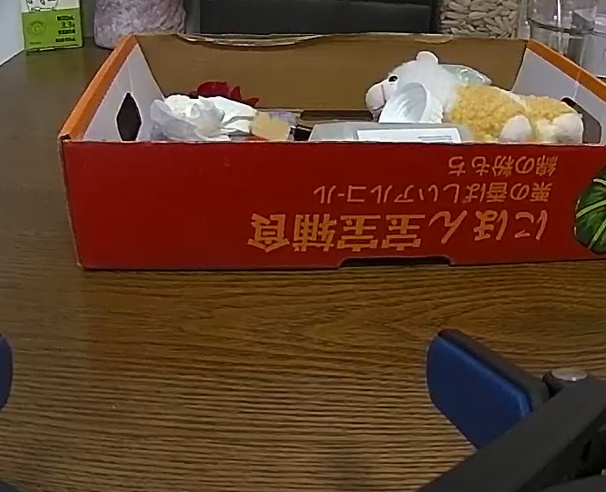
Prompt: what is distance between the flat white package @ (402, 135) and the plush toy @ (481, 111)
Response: Estimated: 6.8 centimetres.

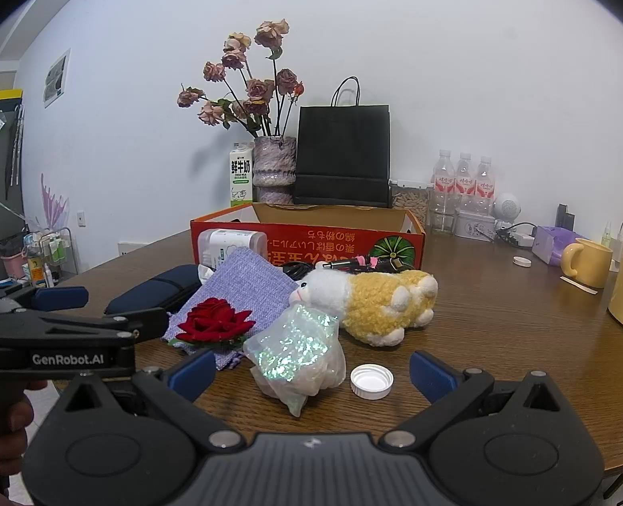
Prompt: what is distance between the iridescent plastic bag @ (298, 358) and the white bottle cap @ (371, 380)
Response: Estimated: 6.9 centimetres.

